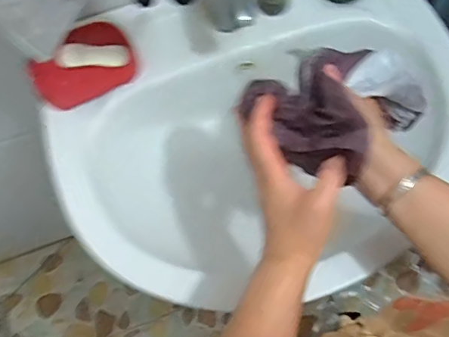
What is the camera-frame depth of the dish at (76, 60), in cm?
66.9
